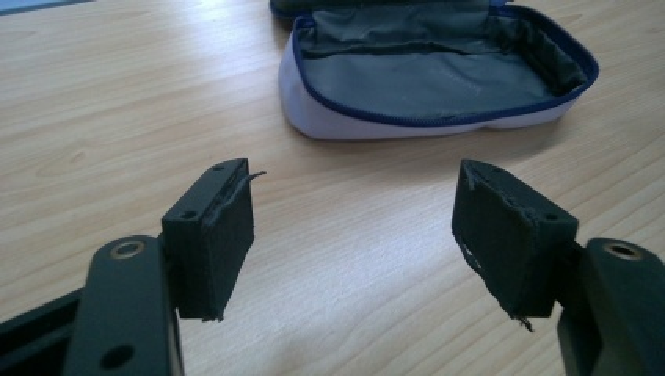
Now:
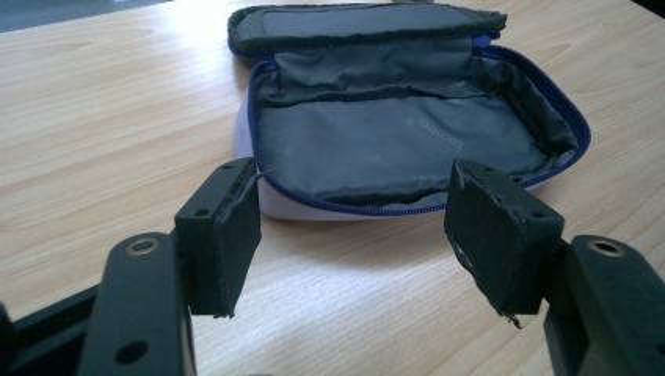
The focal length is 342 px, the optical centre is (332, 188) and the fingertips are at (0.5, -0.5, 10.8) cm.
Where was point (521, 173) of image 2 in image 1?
[534, 105]
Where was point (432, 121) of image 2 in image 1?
[452, 71]
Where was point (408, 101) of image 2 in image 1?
[431, 55]
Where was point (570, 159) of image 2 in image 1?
[578, 89]
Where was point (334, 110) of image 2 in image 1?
[365, 61]
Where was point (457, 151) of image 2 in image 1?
[476, 94]
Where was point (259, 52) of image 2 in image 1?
[299, 11]
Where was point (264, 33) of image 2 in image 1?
out of view
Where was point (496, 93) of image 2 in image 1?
[511, 49]
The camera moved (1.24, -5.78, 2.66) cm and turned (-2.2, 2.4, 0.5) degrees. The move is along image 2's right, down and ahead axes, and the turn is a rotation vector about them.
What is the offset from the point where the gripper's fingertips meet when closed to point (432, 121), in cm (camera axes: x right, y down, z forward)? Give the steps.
Match in image 1: (452, 71)
Lens distortion: small
With the camera's turn undone = (452, 71) rotated by (2.2, -2.4, -0.5) degrees = (437, 57)
Disparity in y = 57 - 121 = -64 px
Pixels from centre = 57 - 188 = -131 px
Depth = (focal length × move down - pixels from centre × move ahead) / disparity = (342 × (-5.78) - (-131) × 2.66) / (-64) = (-1976.76 - (-348.46)) / (-64) = -1628.3 / (-64) = 25.4 cm
Right of the camera = (x - centre x) × depth / focal length = (432 - 332) × 25.4 / 342 = 7.4 cm
Down from the camera = (y - centre y) × depth / focal length = (121 - 188) × 25.4 / 342 = -5.0 cm
Offset = (right, down, depth) - fingertips = (7.4, -5.0, 25.4) - (0.5, -0.5, 10.8) = (6.9, -4.5, 14.6) cm
Would closing now pinch that exact spot? no
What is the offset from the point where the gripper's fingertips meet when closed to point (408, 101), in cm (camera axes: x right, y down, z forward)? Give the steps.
Match in image 1: (431, 55)
Lens distortion: small
With the camera's turn undone = (431, 55) rotated by (2.2, -2.4, -0.5) degrees = (416, 40)
Disparity in y = 40 - 101 = -61 px
Pixels from centre = 40 - 188 = -148 px
Depth = (focal length × move down - pixels from centre × move ahead) / disparity = (342 × (-5.78) - (-148) × 2.66) / (-61) = (-1976.76 - (-393.68)) / (-61) = -1583.08 / (-61) = 26.0 cm
Right of the camera = (x - centre x) × depth / focal length = (408 - 332) × 26.0 / 342 = 5.8 cm
Down from the camera = (y - centre y) × depth / focal length = (101 - 188) × 26.0 / 342 = -6.6 cm
Offset = (right, down, depth) - fingertips = (5.8, -6.6, 26.0) - (0.5, -0.5, 10.8) = (5.3, -6.1, 15.2) cm
Would closing now pinch that exact spot? no
